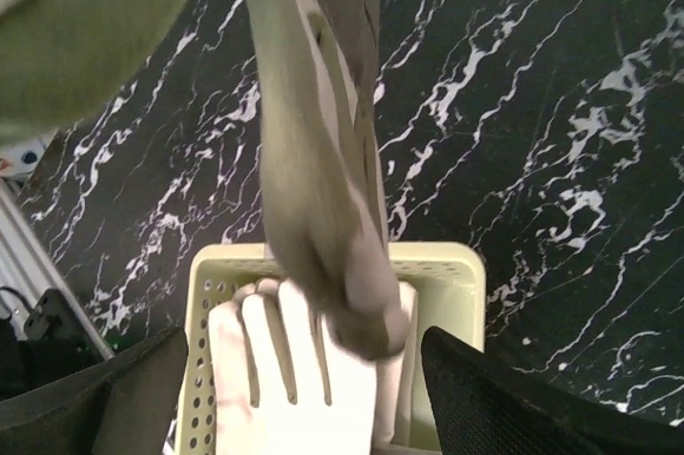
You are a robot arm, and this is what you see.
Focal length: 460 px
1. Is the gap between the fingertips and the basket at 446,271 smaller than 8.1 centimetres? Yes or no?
No
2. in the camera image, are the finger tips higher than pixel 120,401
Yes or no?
Yes
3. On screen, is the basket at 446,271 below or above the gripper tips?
Above
